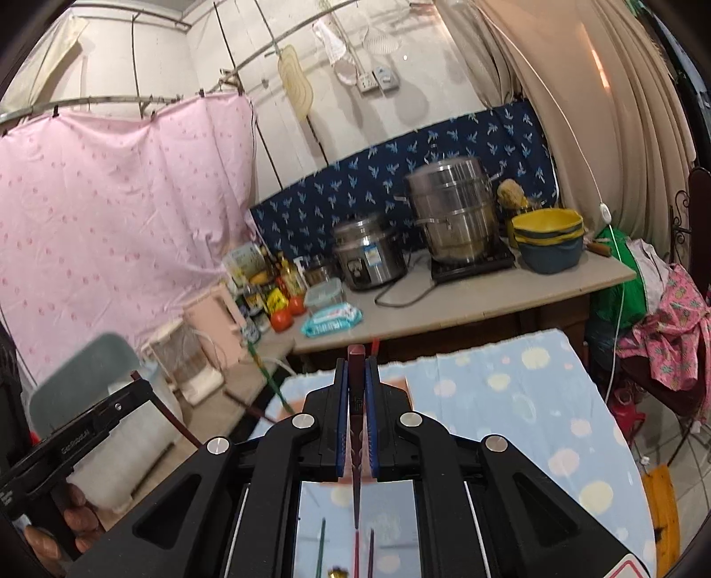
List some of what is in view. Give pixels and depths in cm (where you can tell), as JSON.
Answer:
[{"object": "blue spotted cloth", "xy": [511, 400], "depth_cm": 39.9}, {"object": "similar maroon chopstick", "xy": [357, 489]}]

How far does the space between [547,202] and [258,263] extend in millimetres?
1357

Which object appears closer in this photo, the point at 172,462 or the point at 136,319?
the point at 172,462

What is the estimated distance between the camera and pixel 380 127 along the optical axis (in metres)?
1.103

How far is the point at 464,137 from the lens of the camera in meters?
0.935

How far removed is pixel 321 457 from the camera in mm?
66

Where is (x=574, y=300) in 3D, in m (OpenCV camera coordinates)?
(0.664, 0.006, 0.652)

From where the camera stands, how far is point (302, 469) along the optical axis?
2.48 inches

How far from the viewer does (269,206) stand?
1302 mm

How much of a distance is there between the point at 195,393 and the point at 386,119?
1323 mm

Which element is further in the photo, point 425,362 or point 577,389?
point 425,362

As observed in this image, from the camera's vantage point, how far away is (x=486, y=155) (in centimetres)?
94.6

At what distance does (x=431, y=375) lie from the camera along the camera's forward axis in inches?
21.44

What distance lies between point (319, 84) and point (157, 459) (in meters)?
1.602

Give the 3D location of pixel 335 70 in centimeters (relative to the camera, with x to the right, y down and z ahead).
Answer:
(-8.8, -92.5, 83.3)

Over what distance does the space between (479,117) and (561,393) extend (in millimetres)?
1060

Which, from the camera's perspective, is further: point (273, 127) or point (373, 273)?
point (273, 127)

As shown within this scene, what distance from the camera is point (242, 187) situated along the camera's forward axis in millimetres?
1235
